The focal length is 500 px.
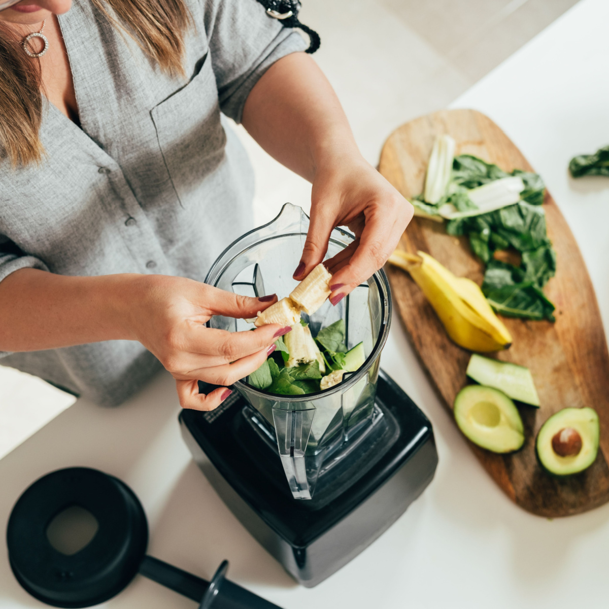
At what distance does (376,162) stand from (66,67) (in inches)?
29.9

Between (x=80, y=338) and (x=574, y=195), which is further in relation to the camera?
(x=574, y=195)

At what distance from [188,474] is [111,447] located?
0.52ft

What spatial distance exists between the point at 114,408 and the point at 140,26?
0.66m

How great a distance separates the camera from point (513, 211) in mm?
1122

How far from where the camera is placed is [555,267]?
1.08 m

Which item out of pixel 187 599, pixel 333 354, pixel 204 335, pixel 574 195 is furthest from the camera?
pixel 574 195

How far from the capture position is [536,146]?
1.25m

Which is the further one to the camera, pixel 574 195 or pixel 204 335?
pixel 574 195

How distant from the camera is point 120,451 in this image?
3.06ft

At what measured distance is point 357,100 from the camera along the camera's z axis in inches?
98.6

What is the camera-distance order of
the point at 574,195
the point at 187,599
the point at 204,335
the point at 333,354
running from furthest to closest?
1. the point at 574,195
2. the point at 187,599
3. the point at 333,354
4. the point at 204,335

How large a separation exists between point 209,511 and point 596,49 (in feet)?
4.85

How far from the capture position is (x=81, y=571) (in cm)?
77

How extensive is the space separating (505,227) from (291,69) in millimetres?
593

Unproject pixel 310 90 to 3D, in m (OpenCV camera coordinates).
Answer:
(0.01, -0.34, 0.80)

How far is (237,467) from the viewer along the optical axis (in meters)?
0.75

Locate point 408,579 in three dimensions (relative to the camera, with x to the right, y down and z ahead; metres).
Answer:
(0.17, 0.45, 0.83)

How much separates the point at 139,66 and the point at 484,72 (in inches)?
90.2

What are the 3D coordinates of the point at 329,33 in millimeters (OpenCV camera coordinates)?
(132, -1427, 2654)

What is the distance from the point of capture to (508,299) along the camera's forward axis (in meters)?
1.04

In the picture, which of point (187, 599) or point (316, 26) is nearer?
point (187, 599)

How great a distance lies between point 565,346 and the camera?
1.01 meters
